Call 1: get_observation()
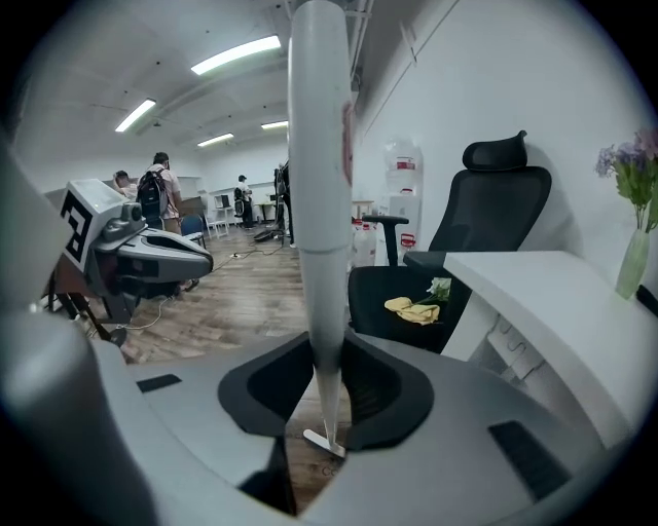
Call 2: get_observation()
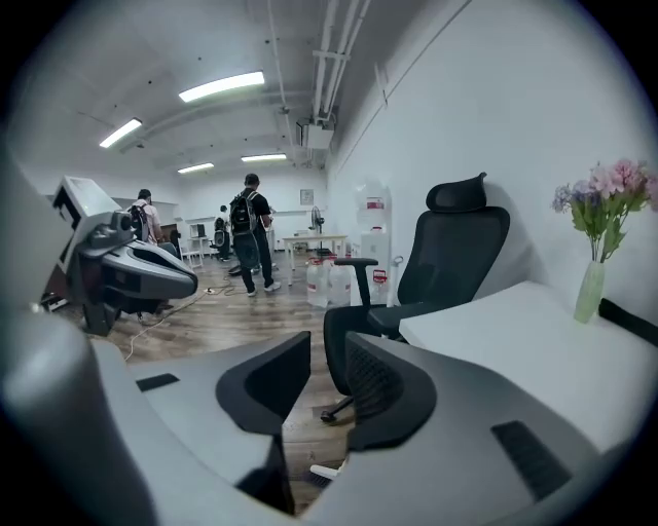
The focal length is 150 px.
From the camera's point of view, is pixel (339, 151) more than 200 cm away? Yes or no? yes
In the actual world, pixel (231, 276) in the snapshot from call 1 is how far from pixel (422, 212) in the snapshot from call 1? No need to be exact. 225 cm
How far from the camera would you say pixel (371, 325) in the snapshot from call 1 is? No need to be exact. 47 cm
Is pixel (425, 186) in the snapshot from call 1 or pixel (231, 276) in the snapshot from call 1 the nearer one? pixel (425, 186) in the snapshot from call 1
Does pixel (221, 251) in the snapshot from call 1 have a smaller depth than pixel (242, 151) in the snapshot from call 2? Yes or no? yes
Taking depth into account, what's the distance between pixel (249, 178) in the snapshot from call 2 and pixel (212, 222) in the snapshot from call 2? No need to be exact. 418 cm
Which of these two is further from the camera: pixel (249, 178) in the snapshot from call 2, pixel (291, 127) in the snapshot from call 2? pixel (291, 127) in the snapshot from call 2
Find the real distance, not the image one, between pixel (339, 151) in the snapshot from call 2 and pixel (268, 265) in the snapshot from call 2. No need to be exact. 287 cm
